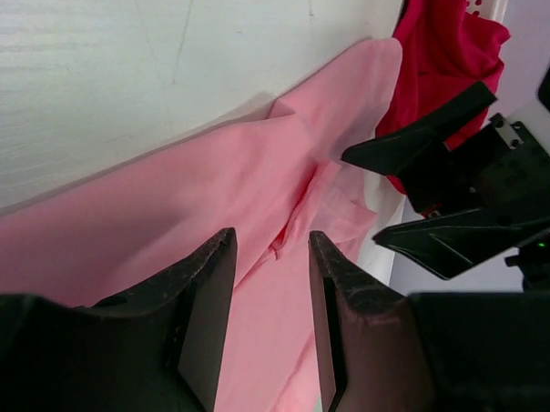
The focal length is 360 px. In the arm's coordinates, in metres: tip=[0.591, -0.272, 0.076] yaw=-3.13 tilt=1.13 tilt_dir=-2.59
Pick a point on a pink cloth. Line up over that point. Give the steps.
Pink cloth: pixel (268, 179)
Going straight down, the gripper lands at: (186, 213)
Error right in the picture ~ 0.060 m
Error up in the picture ~ -0.001 m
Picture right, in the arm's axes = (cos(yaw), sin(yaw)) = (cos(-3.13), sin(-3.13)) = (-1.000, -0.012)
Picture up, in the arm's axes = (-sin(yaw), cos(yaw)) = (0.012, -1.000)
Move = error right * picture right + error up * picture up = 0.060 * (-1.000, -0.012) + (-0.001) * (0.012, -1.000) = (-0.060, 0.000) m
Target = tip + move = (0.591, -0.272) + (-0.060, 0.000) = (0.531, -0.272) m
Distance to move = sqrt((-0.060)**2 + 0.000**2) = 0.060 m
Lined up already (within 0.02 m)? 0.060 >= 0.02, so no
